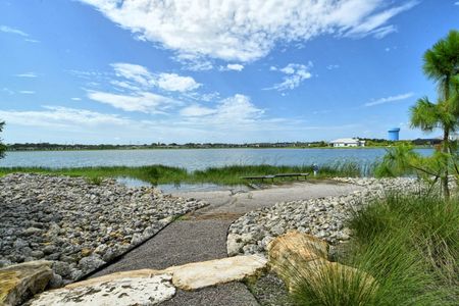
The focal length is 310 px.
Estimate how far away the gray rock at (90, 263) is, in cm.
419.5
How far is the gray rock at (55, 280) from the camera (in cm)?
346.1
